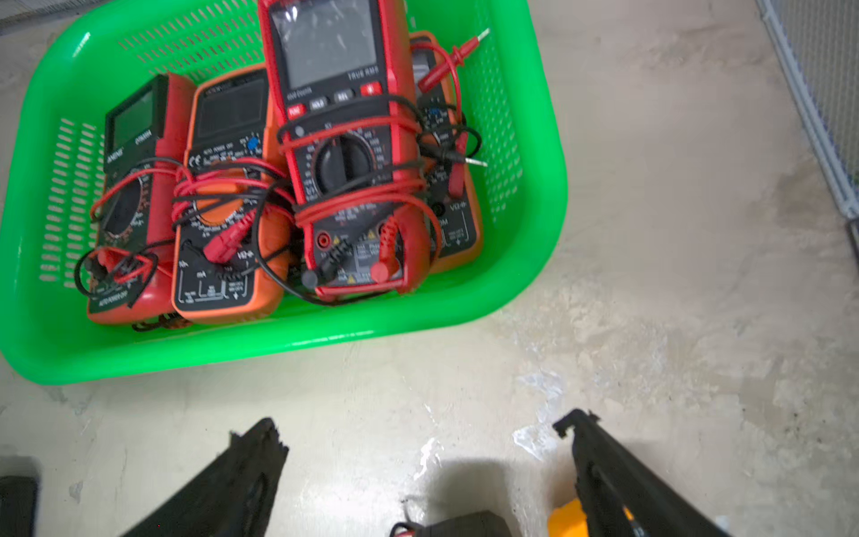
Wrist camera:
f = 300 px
**Question:** In the direction the gripper is pointing, how far off is the orange multimeter at (x=454, y=204)? Reply in plain English.
**Answer:** Estimated 15.6 cm.

**Question:** If the end effector should aim straight at the orange multimeter at (x=454, y=204), what in-plane move is needed? Reply in plain English.
**Answer:** It needs 2.1 cm right and 2.7 cm up.

**Question:** sideways move needed to align with the basket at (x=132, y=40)? Reply in plain English.
**Answer:** Roughly 24.4 cm left.

**Question:** Check whether the red-and-black multimeter at (x=338, y=57) lies right of the TCP. Write 1 for yes and 0 for no.
**Answer:** 0

**Question:** Guess how far the red-and-black multimeter at (x=338, y=57) is from the lens. Reply in plain English.
**Answer:** It's roughly 16.5 cm from the lens.

**Question:** What distance separates the basket from the camera? Reply in plain English.
**Answer:** It's about 24.9 cm away.

